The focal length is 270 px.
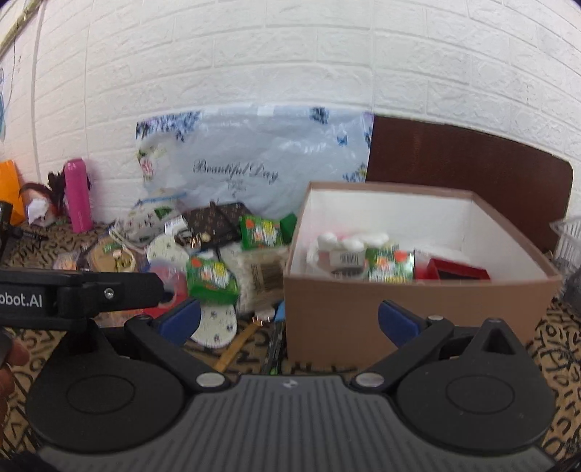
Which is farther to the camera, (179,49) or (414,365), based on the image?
(179,49)

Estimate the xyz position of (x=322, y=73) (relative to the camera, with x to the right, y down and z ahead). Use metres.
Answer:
(0.054, -0.288, 0.411)

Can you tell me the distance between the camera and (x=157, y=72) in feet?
1.452

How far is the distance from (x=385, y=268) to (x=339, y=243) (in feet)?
0.201

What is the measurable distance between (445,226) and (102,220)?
83.1cm

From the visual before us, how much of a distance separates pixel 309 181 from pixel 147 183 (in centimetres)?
37.1

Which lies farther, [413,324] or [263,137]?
[263,137]

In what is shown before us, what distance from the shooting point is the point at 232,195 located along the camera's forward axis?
51.2 centimetres

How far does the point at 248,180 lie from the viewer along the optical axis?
49.1 cm

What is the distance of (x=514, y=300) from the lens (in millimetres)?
189

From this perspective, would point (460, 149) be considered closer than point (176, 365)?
No

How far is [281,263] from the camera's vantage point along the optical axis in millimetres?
344

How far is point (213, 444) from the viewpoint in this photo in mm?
36

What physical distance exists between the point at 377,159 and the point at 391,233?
0.131 meters

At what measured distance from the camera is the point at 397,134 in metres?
0.404

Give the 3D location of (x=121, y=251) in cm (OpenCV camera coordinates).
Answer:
(-28.5, 2.3, 38.7)

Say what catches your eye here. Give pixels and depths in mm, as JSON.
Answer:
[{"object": "open brown cardboard box", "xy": [363, 301], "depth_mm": 208}, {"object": "green packet", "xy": [390, 267], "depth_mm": 296}, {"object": "brown board", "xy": [472, 174], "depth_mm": 398}, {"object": "pink bottle", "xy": [77, 196], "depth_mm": 525}]

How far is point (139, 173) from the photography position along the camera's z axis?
54.7 centimetres
